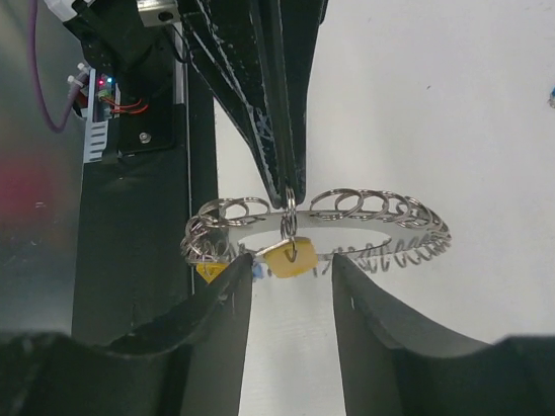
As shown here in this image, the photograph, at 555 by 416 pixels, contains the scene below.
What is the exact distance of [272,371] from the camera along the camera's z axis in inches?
15.47

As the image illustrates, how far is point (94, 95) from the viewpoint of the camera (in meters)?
0.535

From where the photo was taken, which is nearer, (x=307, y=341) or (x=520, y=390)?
(x=520, y=390)

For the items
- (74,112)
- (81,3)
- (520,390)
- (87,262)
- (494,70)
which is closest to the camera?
(520,390)

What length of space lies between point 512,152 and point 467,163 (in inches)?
2.20

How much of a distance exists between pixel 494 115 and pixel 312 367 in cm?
36.3

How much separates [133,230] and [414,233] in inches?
14.11

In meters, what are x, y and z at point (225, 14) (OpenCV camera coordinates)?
(-0.015, -0.057, 0.119)

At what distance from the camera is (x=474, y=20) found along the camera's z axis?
518 mm

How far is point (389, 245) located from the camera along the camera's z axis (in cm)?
18.6

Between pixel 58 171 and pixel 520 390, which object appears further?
pixel 58 171

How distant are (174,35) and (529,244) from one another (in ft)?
1.667

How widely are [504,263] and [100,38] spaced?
0.472 meters

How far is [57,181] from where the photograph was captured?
49.1 centimetres

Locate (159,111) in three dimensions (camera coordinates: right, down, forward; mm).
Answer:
(-147, -120, 504)

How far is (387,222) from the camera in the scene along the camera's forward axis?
6.74 inches

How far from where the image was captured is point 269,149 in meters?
0.139

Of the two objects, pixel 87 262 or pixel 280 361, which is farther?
pixel 87 262

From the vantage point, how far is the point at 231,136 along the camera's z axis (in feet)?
1.618

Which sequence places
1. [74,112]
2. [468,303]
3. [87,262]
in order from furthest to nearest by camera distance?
[74,112] → [87,262] → [468,303]

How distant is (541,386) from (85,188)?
1.696 feet

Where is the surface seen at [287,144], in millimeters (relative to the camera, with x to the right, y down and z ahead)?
(3, -22, 139)

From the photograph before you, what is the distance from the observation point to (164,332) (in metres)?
0.080
